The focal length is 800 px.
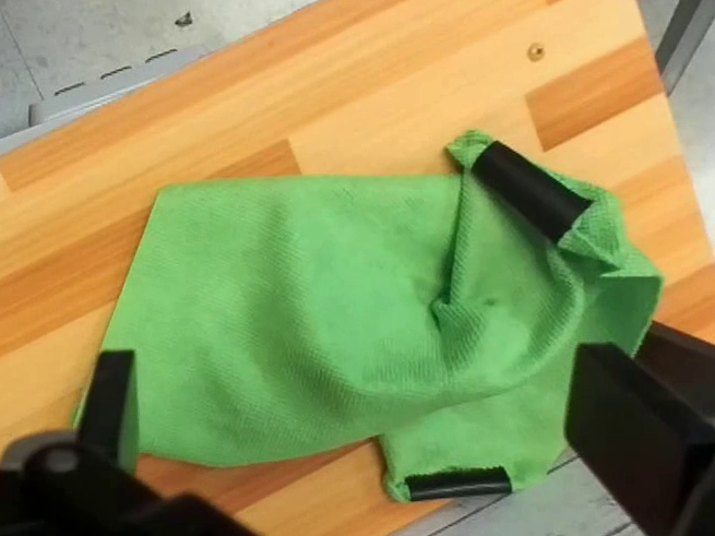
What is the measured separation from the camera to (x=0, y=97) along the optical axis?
82.6cm

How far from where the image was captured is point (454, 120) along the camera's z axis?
380 mm

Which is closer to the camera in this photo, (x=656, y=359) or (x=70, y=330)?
(x=70, y=330)

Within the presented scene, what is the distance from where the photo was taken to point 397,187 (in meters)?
0.366

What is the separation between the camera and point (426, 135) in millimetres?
377

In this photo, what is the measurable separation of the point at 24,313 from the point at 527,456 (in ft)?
0.798

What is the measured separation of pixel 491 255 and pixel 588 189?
0.156 feet

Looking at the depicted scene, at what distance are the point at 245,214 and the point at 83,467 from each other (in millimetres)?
244

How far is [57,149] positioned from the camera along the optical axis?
0.326 metres

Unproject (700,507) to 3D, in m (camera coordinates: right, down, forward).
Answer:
(0.040, 0.029, 0.103)

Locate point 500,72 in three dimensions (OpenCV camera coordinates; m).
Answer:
(0.063, -0.089, 0.383)

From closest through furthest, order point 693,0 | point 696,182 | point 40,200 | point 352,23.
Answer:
1. point 40,200
2. point 352,23
3. point 693,0
4. point 696,182

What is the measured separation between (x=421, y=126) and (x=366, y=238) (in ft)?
0.194

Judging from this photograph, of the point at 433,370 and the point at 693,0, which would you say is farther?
the point at 693,0

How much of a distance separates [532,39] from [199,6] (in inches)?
23.03

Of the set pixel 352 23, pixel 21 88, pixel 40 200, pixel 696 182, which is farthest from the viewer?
pixel 696 182

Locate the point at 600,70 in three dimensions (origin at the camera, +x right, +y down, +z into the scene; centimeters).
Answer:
(11.0, -9.1, 39.7)

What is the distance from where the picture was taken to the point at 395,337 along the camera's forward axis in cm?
35.5

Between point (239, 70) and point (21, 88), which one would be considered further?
point (21, 88)

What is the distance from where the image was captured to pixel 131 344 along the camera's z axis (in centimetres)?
33.9

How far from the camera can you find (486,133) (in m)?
0.386

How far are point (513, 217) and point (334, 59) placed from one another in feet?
0.344

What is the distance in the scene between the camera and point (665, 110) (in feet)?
1.345
